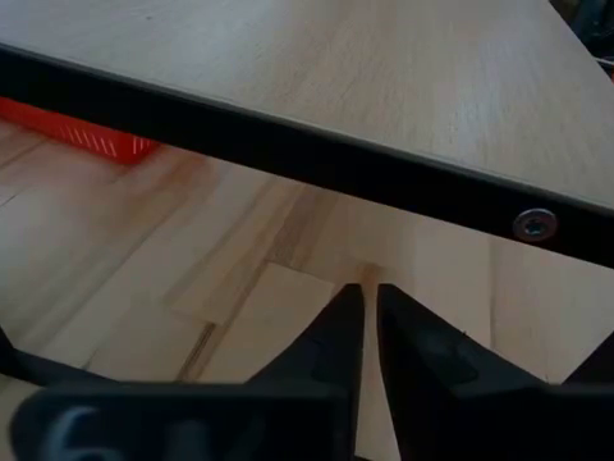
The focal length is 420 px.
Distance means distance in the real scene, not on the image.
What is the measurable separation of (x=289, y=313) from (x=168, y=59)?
149mm

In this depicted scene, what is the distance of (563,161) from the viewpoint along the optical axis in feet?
0.305

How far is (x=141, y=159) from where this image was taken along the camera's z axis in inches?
11.80

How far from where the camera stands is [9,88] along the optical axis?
0.315 ft

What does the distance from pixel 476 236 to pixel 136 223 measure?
0.225m

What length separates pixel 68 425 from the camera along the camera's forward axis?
0.035 m

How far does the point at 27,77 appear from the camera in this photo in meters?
0.094

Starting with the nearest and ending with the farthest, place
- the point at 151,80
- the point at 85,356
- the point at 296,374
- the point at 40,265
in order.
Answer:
1. the point at 296,374
2. the point at 151,80
3. the point at 85,356
4. the point at 40,265

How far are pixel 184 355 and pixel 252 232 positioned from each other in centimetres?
8.6

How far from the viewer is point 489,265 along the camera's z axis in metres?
0.268

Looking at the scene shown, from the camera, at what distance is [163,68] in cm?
9.6

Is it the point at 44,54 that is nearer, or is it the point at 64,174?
the point at 44,54

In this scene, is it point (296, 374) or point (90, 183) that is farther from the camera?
point (90, 183)

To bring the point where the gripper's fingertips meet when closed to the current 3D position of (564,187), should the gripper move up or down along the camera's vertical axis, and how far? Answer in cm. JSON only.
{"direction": "up", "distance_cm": 2.9}

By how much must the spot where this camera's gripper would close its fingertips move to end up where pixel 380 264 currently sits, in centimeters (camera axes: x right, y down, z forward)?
(2.8, 0.1, 14.6)

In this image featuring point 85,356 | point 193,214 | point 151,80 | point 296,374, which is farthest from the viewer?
point 193,214

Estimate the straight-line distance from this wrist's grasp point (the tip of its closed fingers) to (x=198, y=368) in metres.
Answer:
0.116

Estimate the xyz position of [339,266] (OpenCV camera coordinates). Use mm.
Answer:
(20, 22, 249)

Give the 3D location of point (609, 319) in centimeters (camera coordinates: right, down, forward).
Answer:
(19.4, 5.7, 24.9)

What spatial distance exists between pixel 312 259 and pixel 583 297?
183mm

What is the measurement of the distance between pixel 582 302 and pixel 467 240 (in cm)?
8.3

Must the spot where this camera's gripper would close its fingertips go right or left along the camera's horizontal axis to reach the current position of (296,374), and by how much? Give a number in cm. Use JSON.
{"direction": "left", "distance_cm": 2.0}

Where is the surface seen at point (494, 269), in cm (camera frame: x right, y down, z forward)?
(12.5, 2.6, 26.7)

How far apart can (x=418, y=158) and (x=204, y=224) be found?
19.0 cm

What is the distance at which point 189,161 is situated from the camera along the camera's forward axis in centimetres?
30.0

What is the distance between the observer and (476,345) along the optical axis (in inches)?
2.78

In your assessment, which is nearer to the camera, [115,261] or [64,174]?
[115,261]
